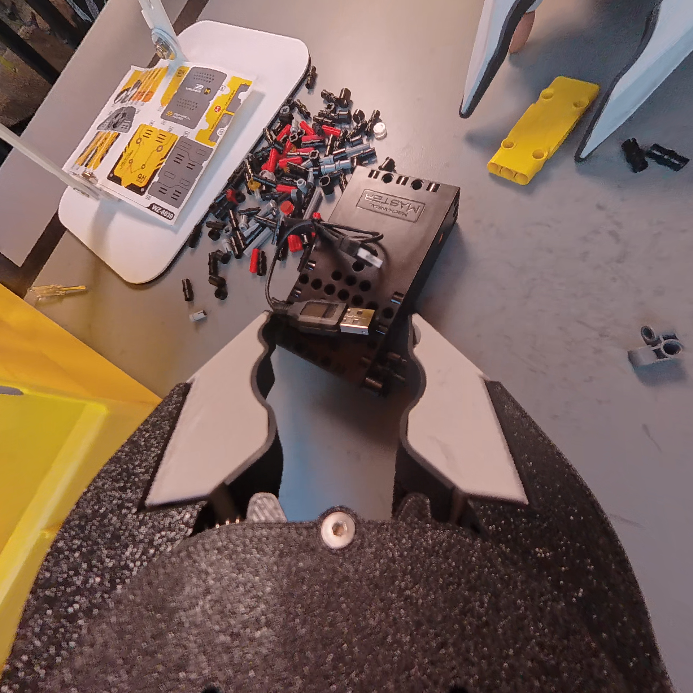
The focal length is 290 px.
Prompt: Which of the surface at <452, 158> and the surface at <551, 418> is the camera farther from?
Response: surface at <452, 158>

Prompt: what is distance of the surface at <18, 90> to the camera
(Unit: cm) Digits only.
Response: 187.8

Prompt: Estimate the true distance between the surface at <18, 90> and the surface at <618, 60>. (Unit: cm) Digits only.
Response: 321.9

